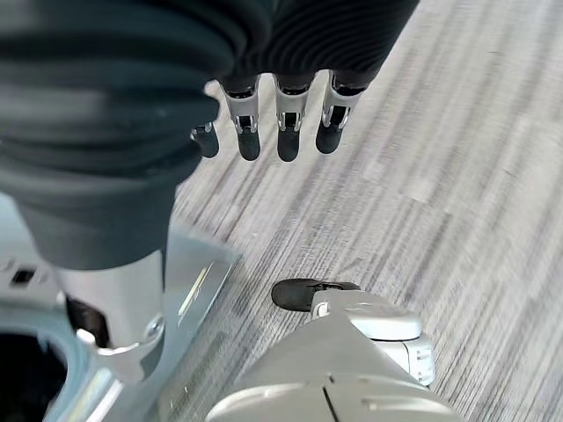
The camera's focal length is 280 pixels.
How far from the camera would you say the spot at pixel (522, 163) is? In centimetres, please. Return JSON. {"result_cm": 53.9}
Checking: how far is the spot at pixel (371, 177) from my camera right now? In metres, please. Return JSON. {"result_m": 0.587}
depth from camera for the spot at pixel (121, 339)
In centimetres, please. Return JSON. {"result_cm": 7.3}
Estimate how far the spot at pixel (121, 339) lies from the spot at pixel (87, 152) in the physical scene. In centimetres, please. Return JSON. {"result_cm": 5.2}
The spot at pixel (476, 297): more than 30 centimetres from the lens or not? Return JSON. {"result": true}
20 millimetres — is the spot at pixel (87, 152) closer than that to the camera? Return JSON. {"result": false}
